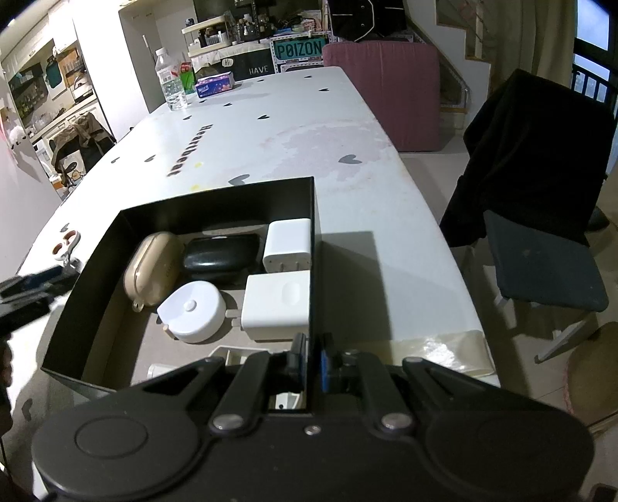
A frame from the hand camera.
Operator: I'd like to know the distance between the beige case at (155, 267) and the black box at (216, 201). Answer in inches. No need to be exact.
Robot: 3
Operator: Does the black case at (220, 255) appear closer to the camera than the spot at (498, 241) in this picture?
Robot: Yep
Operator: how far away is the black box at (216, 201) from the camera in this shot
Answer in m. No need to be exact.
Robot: 0.24
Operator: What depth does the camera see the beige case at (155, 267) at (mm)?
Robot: 217
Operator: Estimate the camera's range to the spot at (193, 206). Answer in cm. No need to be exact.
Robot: 24
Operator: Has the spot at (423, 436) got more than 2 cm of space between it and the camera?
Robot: Yep
